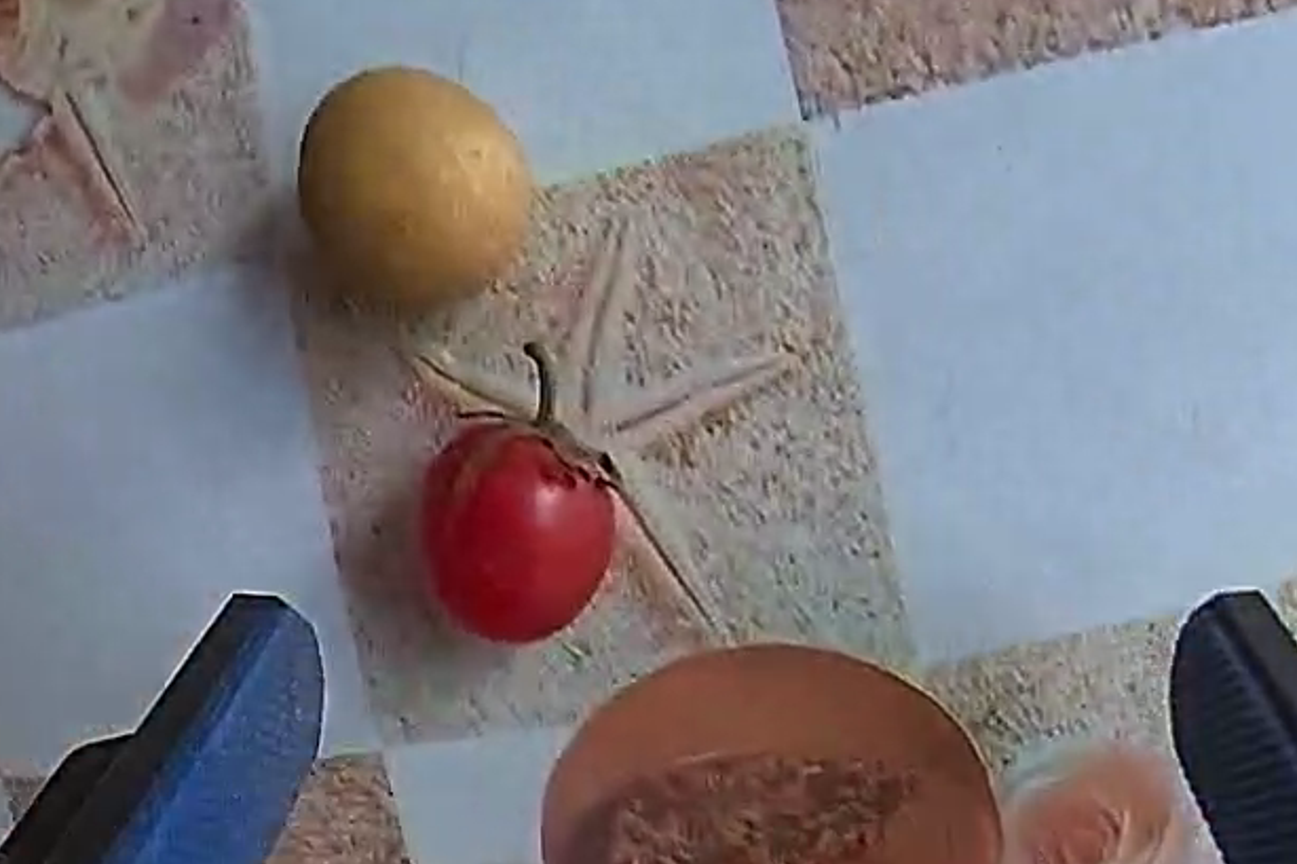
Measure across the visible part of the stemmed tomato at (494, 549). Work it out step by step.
Physical size ~ 2.4 cm
Opposite edges: (442, 611), (585, 444)
Size in the image = sqrt((585 - 442)**2 + (611 - 444)**2) = 220 px
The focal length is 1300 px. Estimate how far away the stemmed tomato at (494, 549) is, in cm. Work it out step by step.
Distance = focal length * physical size / size in the image = 1300 * 2.4 / 220 = 14.2 cm
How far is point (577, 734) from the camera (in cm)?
14.6
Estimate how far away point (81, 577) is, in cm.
15.8
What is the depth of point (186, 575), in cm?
15.5
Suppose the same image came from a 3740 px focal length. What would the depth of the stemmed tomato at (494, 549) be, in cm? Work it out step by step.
Distance = focal length * physical size / size in the image = 3740 * 2.4 / 220 = 40.8 cm
